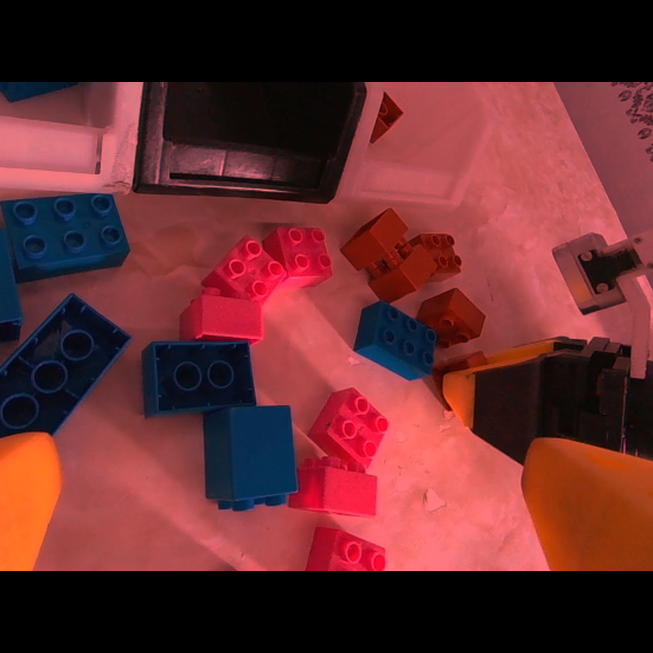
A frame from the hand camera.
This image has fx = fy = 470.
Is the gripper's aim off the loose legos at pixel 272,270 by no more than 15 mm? No.
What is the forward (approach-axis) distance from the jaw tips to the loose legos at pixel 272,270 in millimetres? 165 mm.
